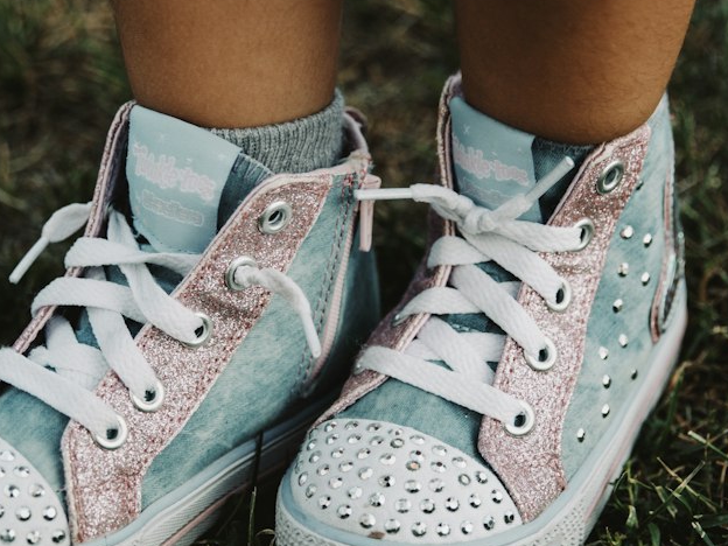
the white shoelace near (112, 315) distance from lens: 19.2 inches
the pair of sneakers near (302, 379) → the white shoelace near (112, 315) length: 2.3 inches
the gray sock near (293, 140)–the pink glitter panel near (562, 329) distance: 3.4 inches
